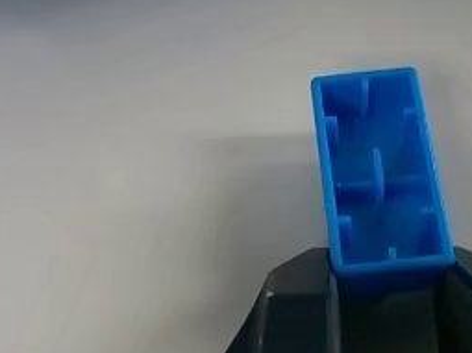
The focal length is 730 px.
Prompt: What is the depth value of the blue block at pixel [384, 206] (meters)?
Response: Around 0.098 m

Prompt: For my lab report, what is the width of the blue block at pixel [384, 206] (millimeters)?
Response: Around 15 mm

